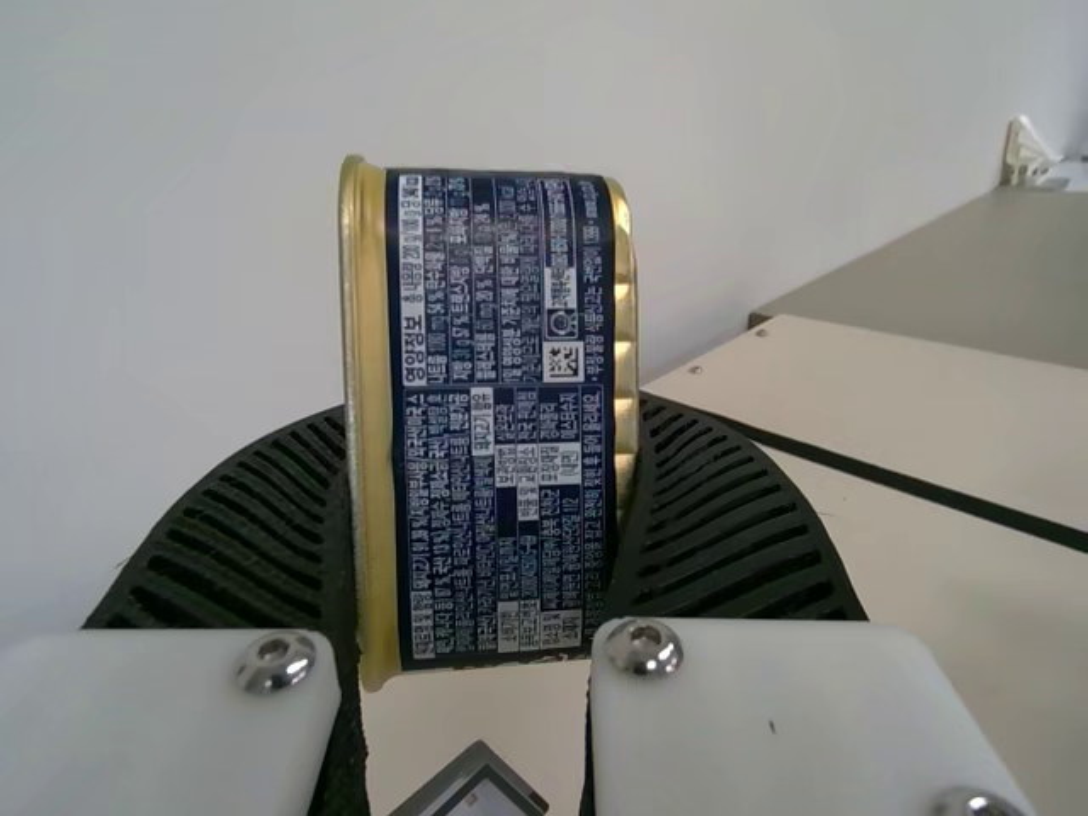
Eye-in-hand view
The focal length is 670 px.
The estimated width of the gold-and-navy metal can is 4.5 centimeters.
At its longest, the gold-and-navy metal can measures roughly 7.8 centimeters.
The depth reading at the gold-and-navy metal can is 10.2 centimeters.
